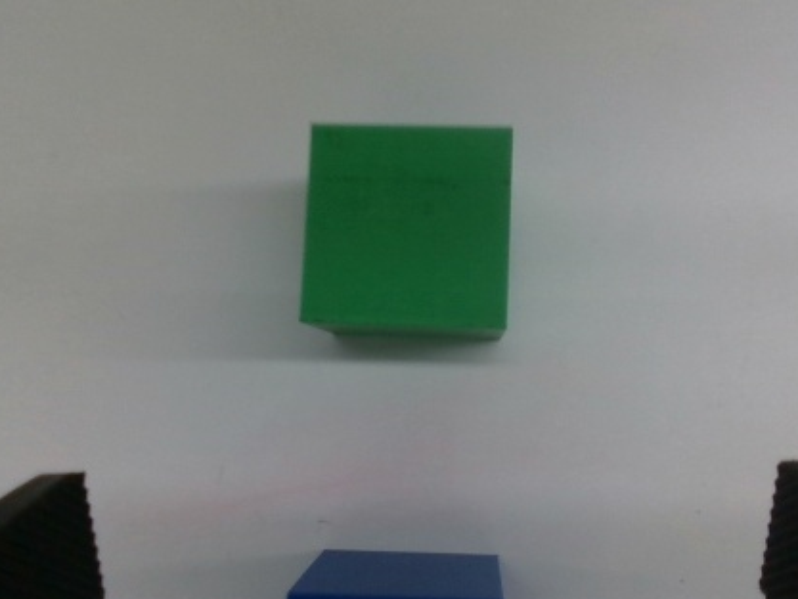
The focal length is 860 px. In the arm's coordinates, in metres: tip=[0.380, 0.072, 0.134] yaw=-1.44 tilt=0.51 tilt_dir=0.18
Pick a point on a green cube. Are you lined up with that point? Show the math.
Green cube: at (410, 232)
Spot straight below the gripper: (439, 485)
Gap right in the picture ≈ -0.006 m
Gap up in the picture ≈ 0.061 m
Picture right, in the arm's axes = (cos(yaw), sin(yaw)) = (cos(-1.44), sin(-1.44)) = (0.130, -0.991)
Picture up, in the arm's axes = (-sin(yaw), cos(yaw)) = (0.991, 0.130)
Move = gap right × picture right + gap up × picture up = -0.006 × (0.130, -0.991) + 0.061 × (0.991, 0.130) = (0.060, 0.014) m
Target = tip + move = (0.380, 0.072) + (0.060, 0.014) = (0.440, 0.086) m
Length of the move = √(0.060² + 0.014²) = 0.062 m
Lined up (within 0.02 m)? 0.062 ≥ 0.02, so no
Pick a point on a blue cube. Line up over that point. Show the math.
Blue cube: at (395, 598)
Spot straight below the gripper: (439, 485)
Gap right in the picture ≈ -0.011 m
Gap up in the picture ≈ -0.022 m
Picture right, in the arm's axes = (cos(yaw), sin(yaw)) = (cos(-1.44), sin(-1.44)) = (0.130, -0.991)
Picture up, in the arm's axes = (-sin(yaw), cos(yaw)) = (0.991, 0.130)
Move = gap right × picture right + gap up × picture up = -0.011 × (0.130, -0.991) + (-0.022) × (0.991, 0.130) = (-0.023, 0.008) m
Target = tip + move = (0.380, 0.072) + (-0.023, 0.008) = (0.357, 0.080) m
Length of the move = √((-0.023)² + 0.008²) = 0.024 m
Lined up already (within 0.02 m)? 0.024 ≥ 0.02, so no
